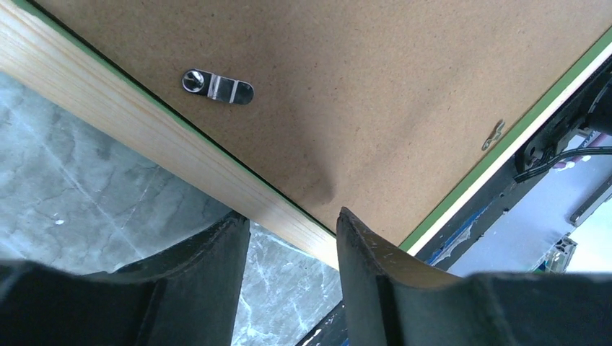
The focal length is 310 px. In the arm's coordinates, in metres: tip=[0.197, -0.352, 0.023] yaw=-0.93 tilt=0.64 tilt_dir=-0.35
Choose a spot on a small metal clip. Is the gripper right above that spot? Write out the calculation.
Small metal clip: pixel (224, 89)
Going straight down, the gripper lands at: (288, 206)
Error right in the picture ≈ -0.025 m
Error up in the picture ≈ 0.062 m
Picture right, in the arm's axes = (cos(yaw), sin(yaw)) = (cos(-0.93), sin(-0.93)) = (0.598, -0.802)
Picture up, in the arm's axes = (-sin(yaw), cos(yaw)) = (0.802, 0.598)
Move = error right × picture right + error up × picture up = -0.025 × (0.598, -0.802) + 0.062 × (0.802, 0.598) = (0.035, 0.057) m
Target = tip + move = (0.197, -0.352) + (0.035, 0.057) = (0.232, -0.295) m
Distance to move = √(0.035² + 0.057²) = 0.067 m
Lined up (within 0.02 m)? 0.067 ≥ 0.02, so no
